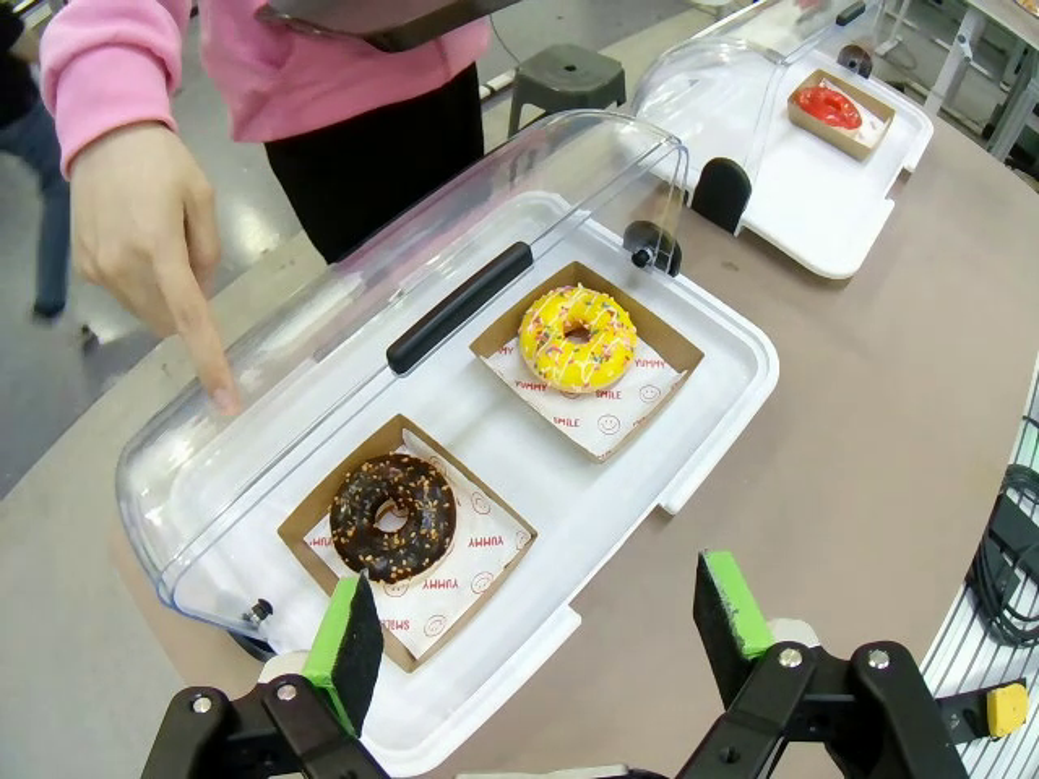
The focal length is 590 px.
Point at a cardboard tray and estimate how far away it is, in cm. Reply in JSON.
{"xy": [387, 438], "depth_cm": 43.8}
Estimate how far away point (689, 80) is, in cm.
46.6
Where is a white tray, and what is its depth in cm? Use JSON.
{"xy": [582, 503], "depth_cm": 43.1}
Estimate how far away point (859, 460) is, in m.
0.45
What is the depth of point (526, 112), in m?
1.64
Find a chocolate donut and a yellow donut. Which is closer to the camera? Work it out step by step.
Chocolate donut: pixel (406, 479), depth: about 40.6 cm
Yellow donut: pixel (572, 365), depth: about 44.8 cm
Comparison: 40.6 < 44.8
Closer to the camera: chocolate donut
